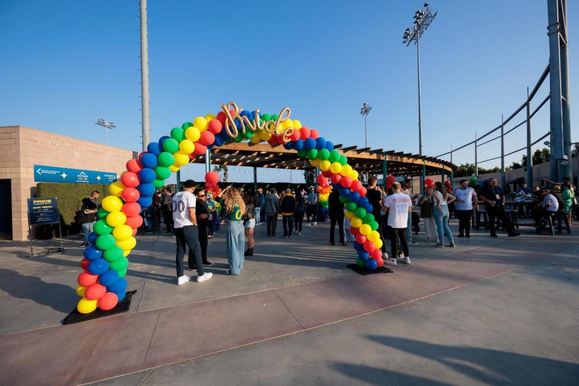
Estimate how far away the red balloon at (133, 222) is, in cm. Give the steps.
Opposite edges: (125, 221), (143, 221)
Physical size ≈ 26.0 cm
Size in pixels = 143 - 125 = 18 px
Focal length ≈ 260 px
Depth = focal length · physical size / size in pixels = 260 · 26.0 / 18 = 375.6 cm
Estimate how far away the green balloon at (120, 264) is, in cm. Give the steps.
Opposite edges: (110, 268), (128, 259)
Physical size ≈ 28.6 cm
Size in pixels = √((128 - 110)² + (268 - 259)²) = 20 px
Depth = focal length · physical size / size in pixels = 260 · 28.6 / 20 = 371.8 cm
